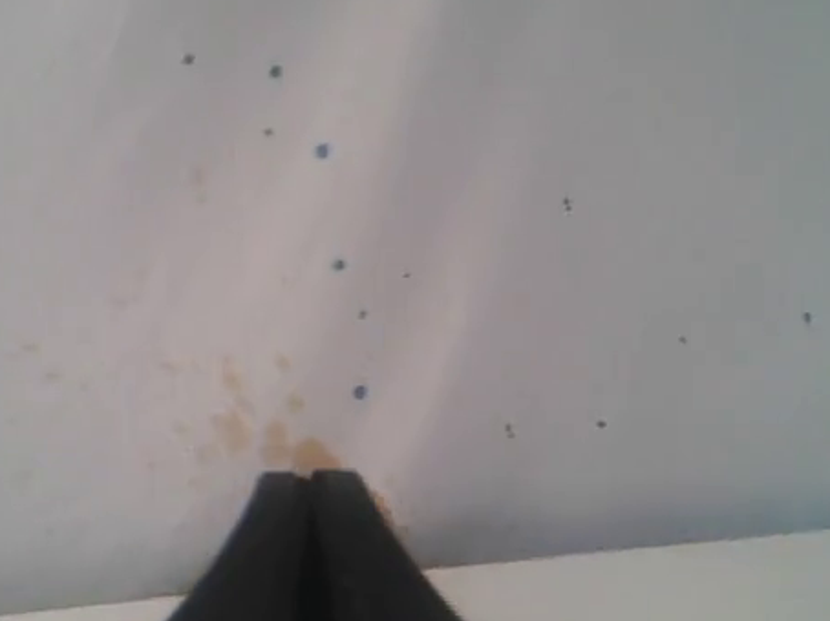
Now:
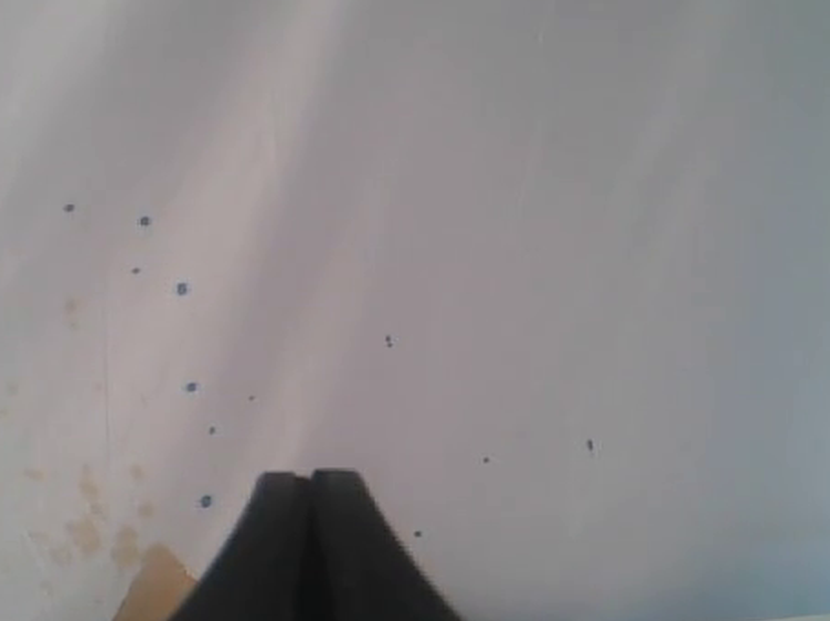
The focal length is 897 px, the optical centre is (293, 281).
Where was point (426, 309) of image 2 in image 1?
[611, 159]
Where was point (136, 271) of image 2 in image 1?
[268, 132]
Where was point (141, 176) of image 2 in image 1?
[270, 16]
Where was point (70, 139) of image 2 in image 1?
out of view
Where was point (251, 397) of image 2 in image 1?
[405, 272]
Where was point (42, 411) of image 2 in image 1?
[175, 299]
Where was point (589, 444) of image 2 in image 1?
[805, 315]
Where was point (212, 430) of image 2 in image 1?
[363, 311]
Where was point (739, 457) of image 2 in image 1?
out of view
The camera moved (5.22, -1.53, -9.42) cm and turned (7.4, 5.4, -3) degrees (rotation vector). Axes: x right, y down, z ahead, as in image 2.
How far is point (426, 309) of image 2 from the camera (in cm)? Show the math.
Match in image 1: (611, 159)
Lens distortion: small
With the camera's turn undone = (611, 159) rotated by (-7.4, -5.4, 3) degrees = (519, 291)
Parallax in x = 519 - 426 = 93 px
Pixels from centre = 519 - 293 = 226 px
Depth = (focal length · move right - pixels from centre · move ahead) / parallax = (897 · 5.22 - 226 · (-9.42)) / 93 = (4682.34 - (-2128.92)) / 93 = 6811.26 / 93 = 73.2 cm
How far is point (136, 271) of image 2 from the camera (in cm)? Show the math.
Match in image 1: (268, 132)
Lens distortion: small
With the camera's turn undone = (268, 132) rotated by (-7.4, -5.4, 3) degrees = (189, 245)
Parallax in x = 189 - 136 = 53 px
Pixels from centre = 189 - 293 = -104 px
Depth = (focal length · move right - pixels from centre · move ahead) / parallax = (897 · 5.22 - (-104) · (-9.42)) / 53 = (4682.34 - 979.68) / 53 = 3702.66 / 53 = 69.9 cm
